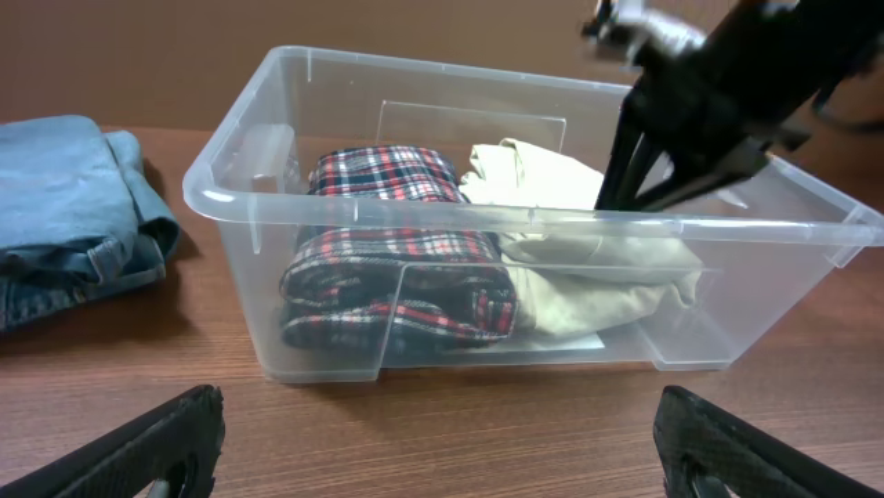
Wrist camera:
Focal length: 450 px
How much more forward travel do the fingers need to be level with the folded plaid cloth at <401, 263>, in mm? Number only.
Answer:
122
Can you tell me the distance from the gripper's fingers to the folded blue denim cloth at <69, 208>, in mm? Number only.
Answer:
328
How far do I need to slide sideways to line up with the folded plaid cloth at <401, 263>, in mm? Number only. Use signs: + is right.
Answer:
-20
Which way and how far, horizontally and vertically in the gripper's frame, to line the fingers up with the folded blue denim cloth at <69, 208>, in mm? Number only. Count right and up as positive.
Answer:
[-251, -34]
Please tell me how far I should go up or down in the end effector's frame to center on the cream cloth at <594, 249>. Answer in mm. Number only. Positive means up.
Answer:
-30
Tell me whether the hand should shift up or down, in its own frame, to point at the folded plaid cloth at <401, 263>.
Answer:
down
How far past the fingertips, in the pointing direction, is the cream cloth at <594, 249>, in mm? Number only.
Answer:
138
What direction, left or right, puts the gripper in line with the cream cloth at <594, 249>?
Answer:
right
